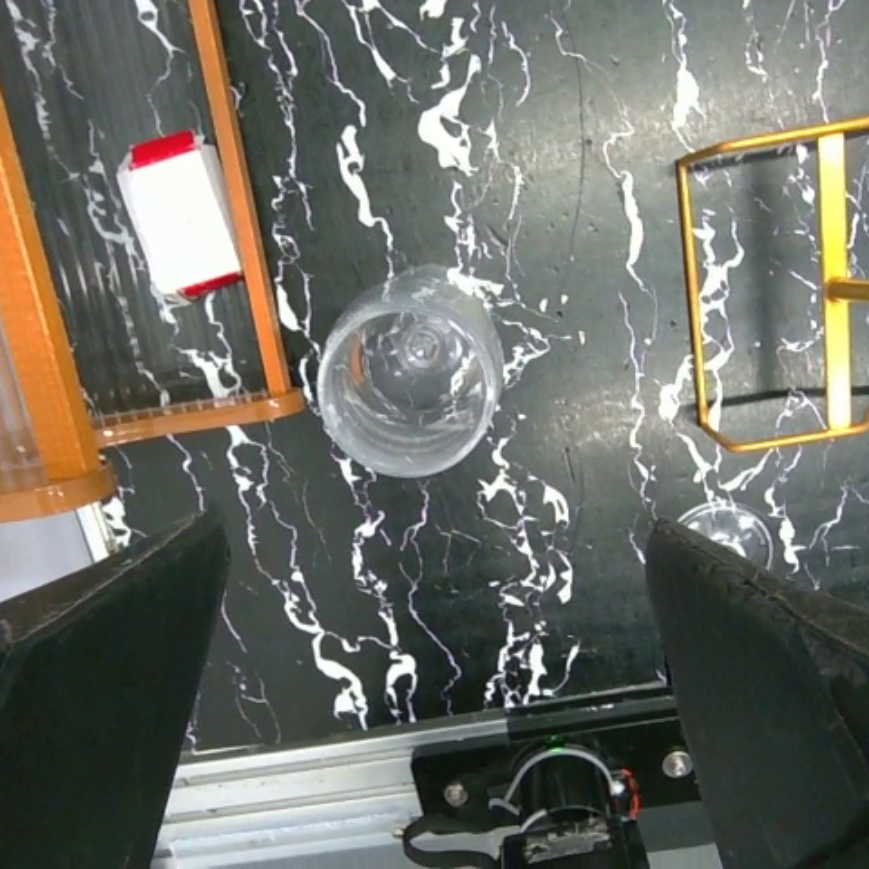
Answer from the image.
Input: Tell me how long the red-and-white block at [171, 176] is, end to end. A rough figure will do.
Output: 8 cm
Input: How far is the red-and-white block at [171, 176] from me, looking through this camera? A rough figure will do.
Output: 37 cm
